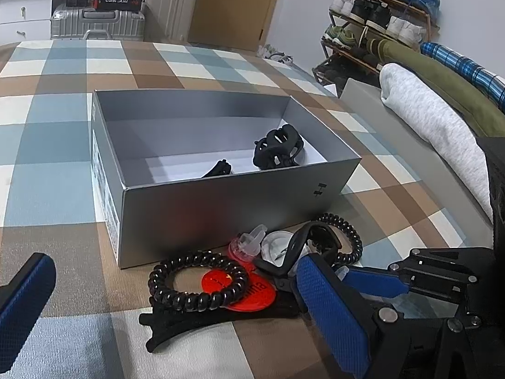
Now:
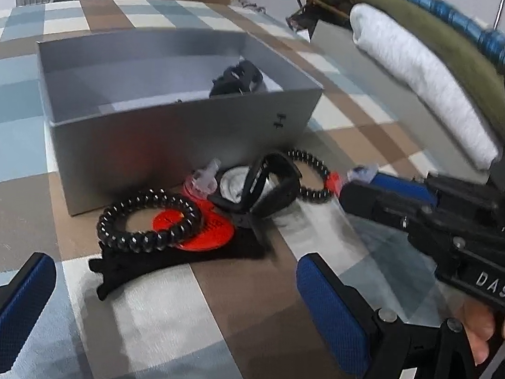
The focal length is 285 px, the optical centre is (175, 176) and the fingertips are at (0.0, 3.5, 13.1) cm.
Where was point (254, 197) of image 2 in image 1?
[294, 261]
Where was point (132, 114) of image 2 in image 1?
[192, 183]
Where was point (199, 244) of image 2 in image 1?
[245, 306]
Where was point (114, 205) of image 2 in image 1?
[164, 262]
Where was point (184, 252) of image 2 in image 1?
[231, 312]
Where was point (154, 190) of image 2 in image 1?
[202, 251]
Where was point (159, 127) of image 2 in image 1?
[217, 195]
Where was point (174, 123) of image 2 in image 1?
[227, 192]
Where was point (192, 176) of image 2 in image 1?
[238, 239]
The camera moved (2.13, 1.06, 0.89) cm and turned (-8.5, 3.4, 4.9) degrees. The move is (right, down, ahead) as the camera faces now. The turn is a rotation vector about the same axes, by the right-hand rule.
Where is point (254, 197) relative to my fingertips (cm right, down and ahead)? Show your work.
In image 1: (294, 261)
Lens distortion: too large to triangulate
Estimated depth ≈ 14.5 cm
Right of the camera = (x - centre x) * depth / focal length = (254 - 175) * 14.5 / 285 = 4.0 cm
Down from the camera = (y - centre y) * depth / focal length = (197 - 176) * 14.5 / 285 = 1.1 cm
Offset = (right, down, depth) - fingertips = (4.0, 1.1, 14.5) - (0.0, 3.5, 13.1) = (4.0, -2.4, 1.4) cm
Is that point where the fingertips would close? no
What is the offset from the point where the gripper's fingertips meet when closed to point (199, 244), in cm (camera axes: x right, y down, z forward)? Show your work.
In image 1: (245, 306)
Lens distortion: too large to triangulate
Estimated depth ≈ 13.5 cm
Right of the camera = (x - centre x) * depth / focal length = (199 - 175) * 13.5 / 285 = 1.1 cm
Down from the camera = (y - centre y) * depth / focal length = (244 - 176) * 13.5 / 285 = 3.2 cm
Offset = (right, down, depth) - fingertips = (1.1, 3.2, 13.5) - (0.0, 3.5, 13.1) = (1.1, -0.3, 0.4) cm
Is that point where the fingertips would close? yes
